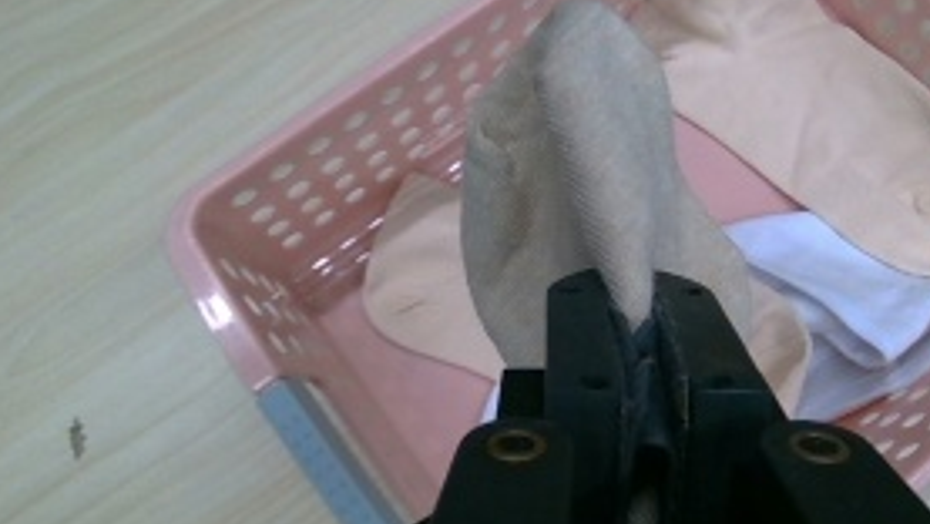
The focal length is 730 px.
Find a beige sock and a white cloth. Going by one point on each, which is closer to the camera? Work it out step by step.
Beige sock: at (820, 112), depth ≈ 32.2 cm
White cloth: at (884, 317), depth ≈ 27.4 cm
Compare the depths: 27.4 < 32.2
Closer: white cloth
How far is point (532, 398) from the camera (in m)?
0.089
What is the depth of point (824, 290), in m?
0.279
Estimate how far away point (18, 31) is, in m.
0.322
